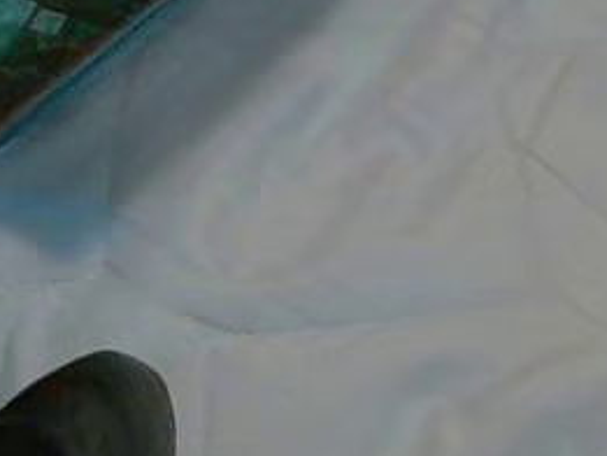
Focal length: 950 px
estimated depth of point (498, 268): 24.0 cm
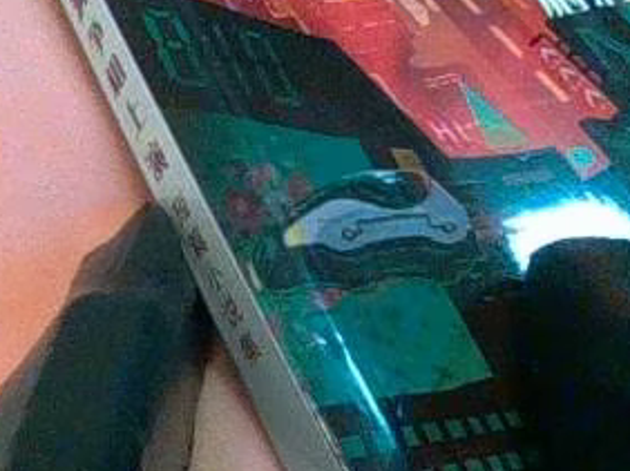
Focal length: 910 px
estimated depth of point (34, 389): 6.8 cm
